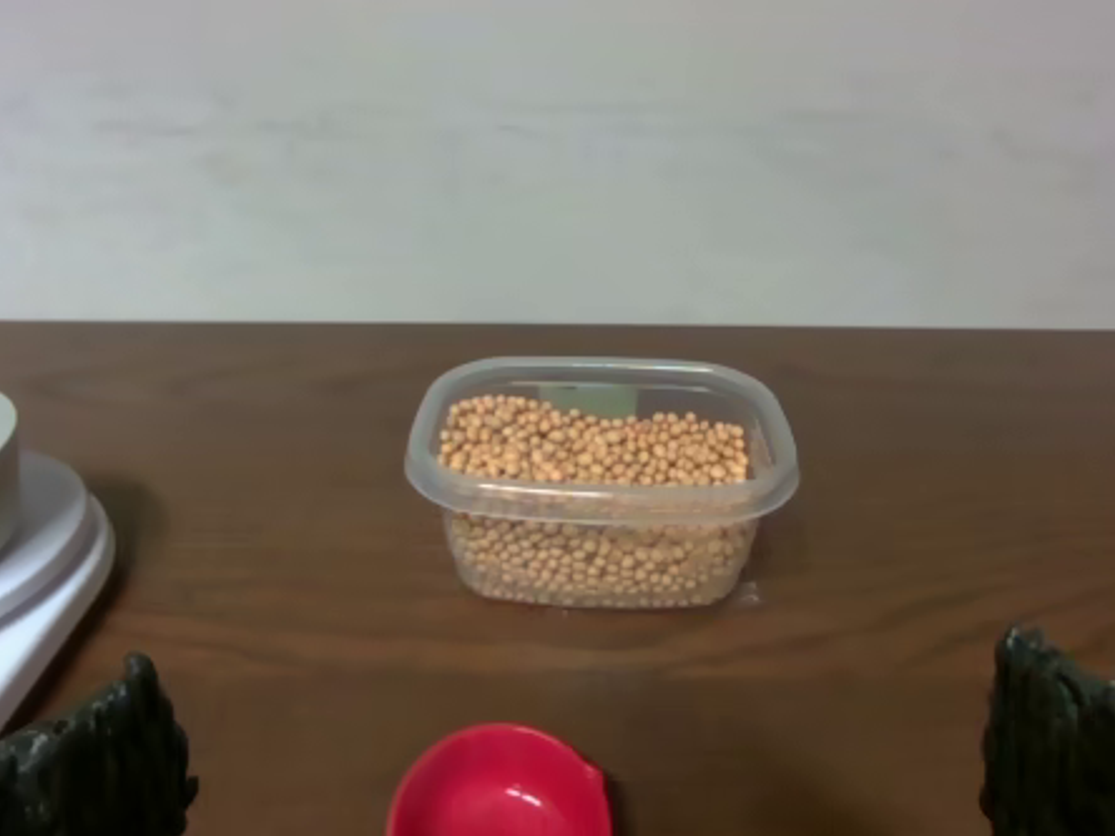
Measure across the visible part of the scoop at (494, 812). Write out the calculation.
Real size ≈ 6.3 cm
Edge pixels: (393, 812), (606, 812)
Size in the image = 606 - 393 = 213 px
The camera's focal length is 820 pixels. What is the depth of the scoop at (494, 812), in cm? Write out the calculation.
Depth = focal length * real size / size in the image = 820 * 6.3 / 213 = 24.3 cm
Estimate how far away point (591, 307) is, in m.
0.619
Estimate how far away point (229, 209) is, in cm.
57.7
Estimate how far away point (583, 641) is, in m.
0.340
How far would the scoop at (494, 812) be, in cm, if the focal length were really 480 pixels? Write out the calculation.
Depth = focal length * real size / size in the image = 480 * 6.3 / 213 = 14.2 cm
